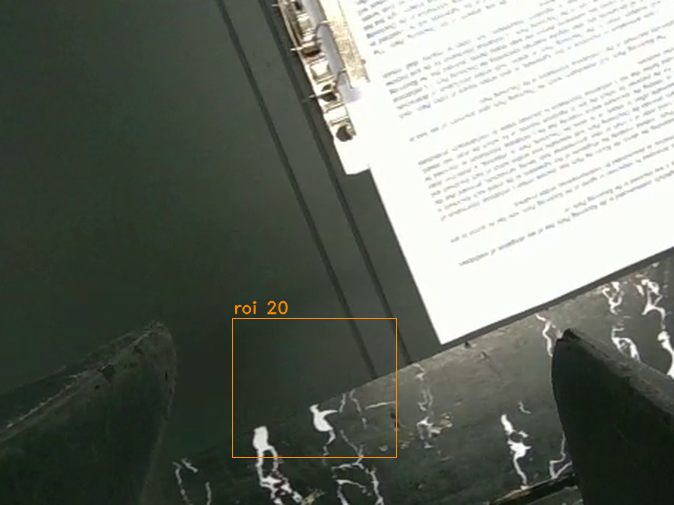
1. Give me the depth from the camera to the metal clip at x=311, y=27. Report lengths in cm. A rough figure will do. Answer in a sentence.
The depth at the metal clip at x=311, y=27 is 32 centimetres.
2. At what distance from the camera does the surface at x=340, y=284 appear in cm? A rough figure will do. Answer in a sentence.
The estimated depth of the surface at x=340, y=284 from the camera is 33 centimetres.
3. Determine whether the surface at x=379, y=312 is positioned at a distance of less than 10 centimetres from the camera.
No.
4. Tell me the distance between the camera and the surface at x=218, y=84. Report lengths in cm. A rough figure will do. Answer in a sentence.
The estimated depth of the surface at x=218, y=84 from the camera is 32 centimetres.
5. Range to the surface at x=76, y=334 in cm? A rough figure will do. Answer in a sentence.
The distance between the lens and the surface at x=76, y=334 is 33 centimetres.
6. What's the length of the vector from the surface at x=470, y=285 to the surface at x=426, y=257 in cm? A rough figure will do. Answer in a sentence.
From the surface at x=470, y=285 to the surface at x=426, y=257 it is 3 centimetres.
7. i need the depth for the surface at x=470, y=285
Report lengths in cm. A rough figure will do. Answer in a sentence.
The range from the camera to the surface at x=470, y=285 is 33 centimetres.
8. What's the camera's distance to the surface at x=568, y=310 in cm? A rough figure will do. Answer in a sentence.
From the viewpoint of this photo, the surface at x=568, y=310 is 34 centimetres away.
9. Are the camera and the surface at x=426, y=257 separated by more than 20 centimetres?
Yes.
